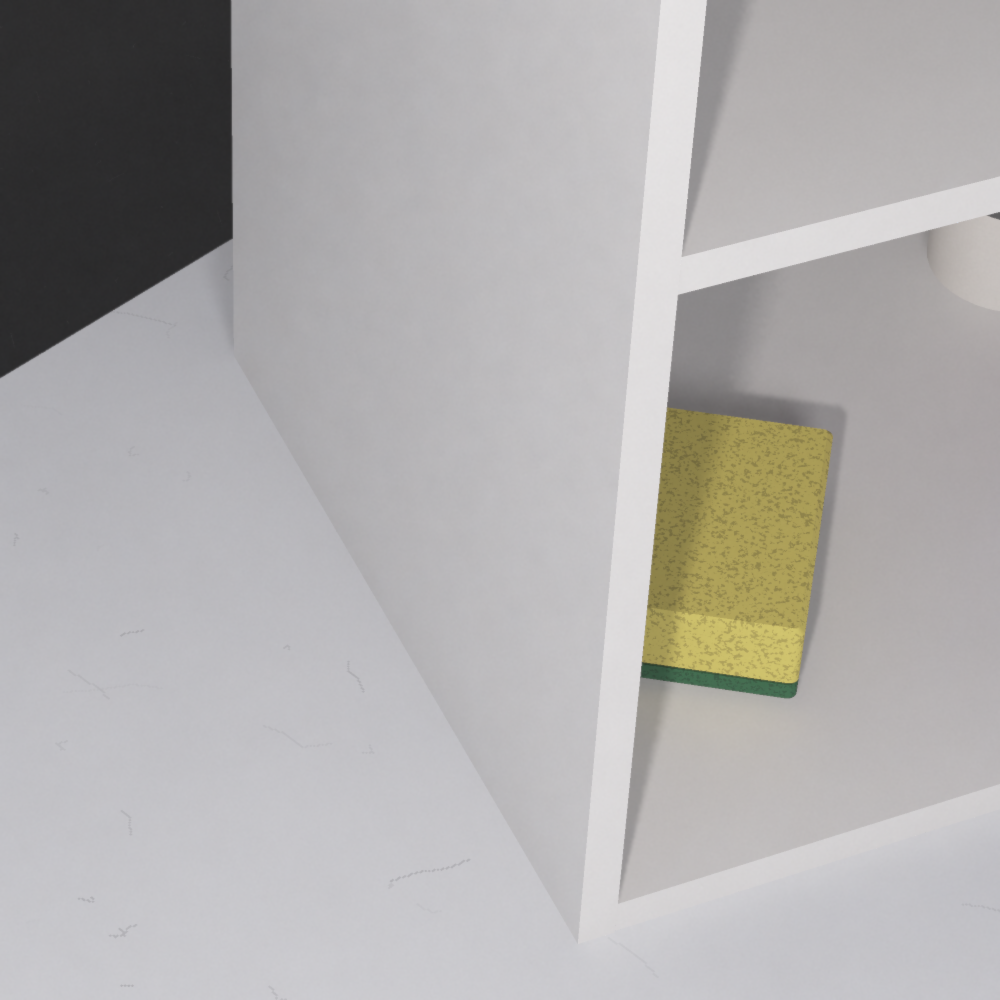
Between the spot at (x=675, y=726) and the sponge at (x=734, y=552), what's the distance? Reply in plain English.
The Euclidean distance from the spot at (x=675, y=726) to the sponge at (x=734, y=552) measures 59 mm.

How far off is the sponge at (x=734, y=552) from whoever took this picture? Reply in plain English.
The camera depth at the sponge at (x=734, y=552) is 1189 mm.

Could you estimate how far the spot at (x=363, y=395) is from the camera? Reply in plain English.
Relative to the camera, the spot at (x=363, y=395) sits at a depth of 1184 mm.

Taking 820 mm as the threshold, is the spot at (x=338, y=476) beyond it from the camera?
Yes.

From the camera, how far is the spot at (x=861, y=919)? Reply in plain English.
The spot at (x=861, y=919) appears at a camera distance of 1136 mm.

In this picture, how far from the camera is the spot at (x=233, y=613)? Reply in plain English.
The camera depth at the spot at (x=233, y=613) is 1220 mm.

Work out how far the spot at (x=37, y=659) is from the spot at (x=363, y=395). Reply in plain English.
The distance separating the spot at (x=37, y=659) and the spot at (x=363, y=395) is roughly 136 mm.

